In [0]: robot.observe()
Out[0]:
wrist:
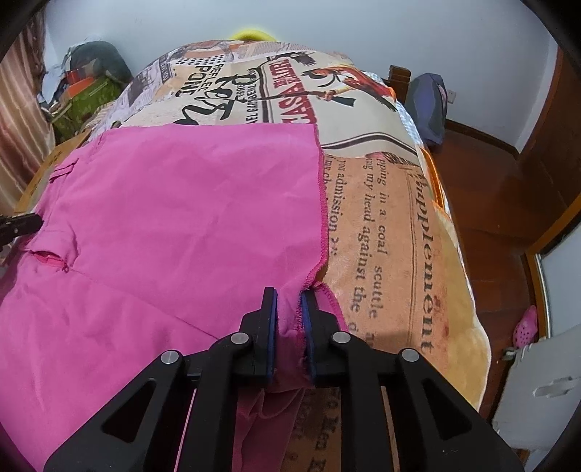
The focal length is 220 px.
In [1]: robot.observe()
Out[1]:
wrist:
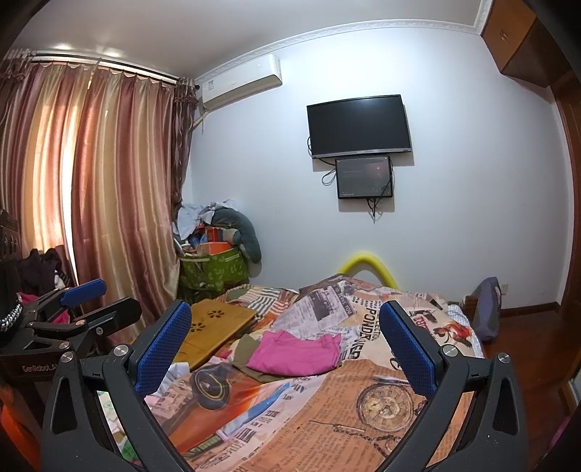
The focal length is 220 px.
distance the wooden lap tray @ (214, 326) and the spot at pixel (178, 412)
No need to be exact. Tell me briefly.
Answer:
Somewhere around 50 cm.
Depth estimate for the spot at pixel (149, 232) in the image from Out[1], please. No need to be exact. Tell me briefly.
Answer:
Approximately 162 cm.
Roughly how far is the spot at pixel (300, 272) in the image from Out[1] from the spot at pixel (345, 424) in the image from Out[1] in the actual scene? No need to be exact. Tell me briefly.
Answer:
About 156 cm apart.
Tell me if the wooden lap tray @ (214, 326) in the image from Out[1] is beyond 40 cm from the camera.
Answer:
Yes
